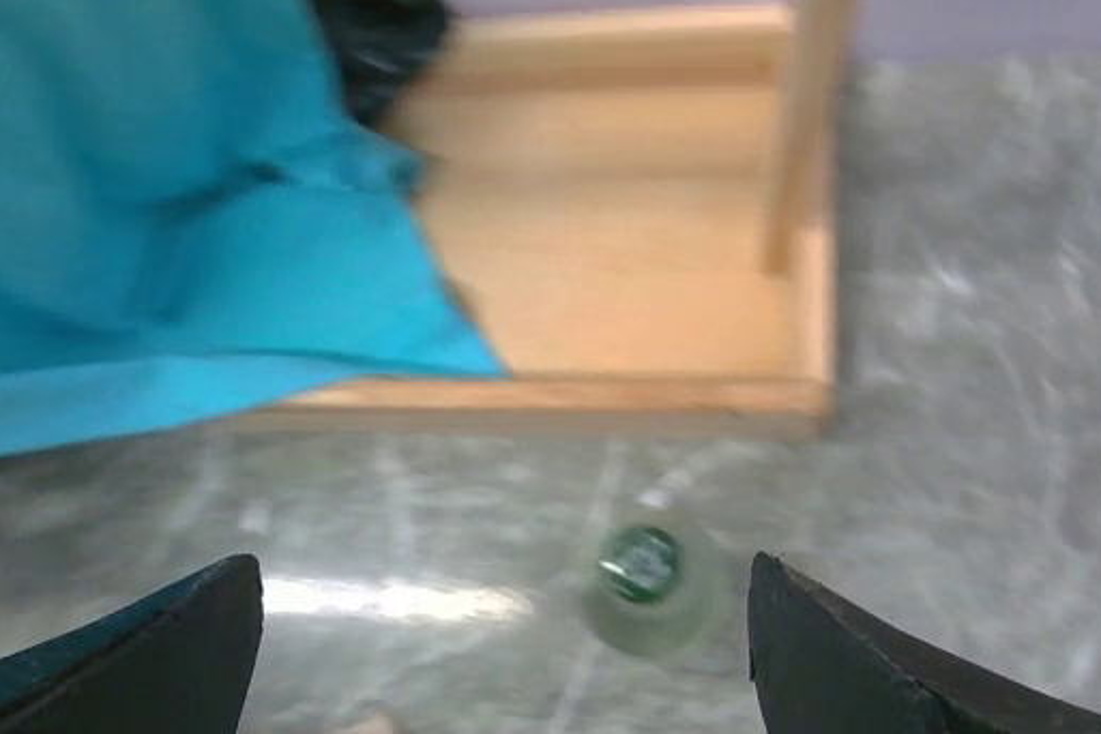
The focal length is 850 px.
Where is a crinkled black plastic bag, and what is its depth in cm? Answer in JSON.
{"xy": [387, 20], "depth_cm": 48.8}
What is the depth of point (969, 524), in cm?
43.1
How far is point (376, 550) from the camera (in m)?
0.483
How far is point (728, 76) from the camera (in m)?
0.496
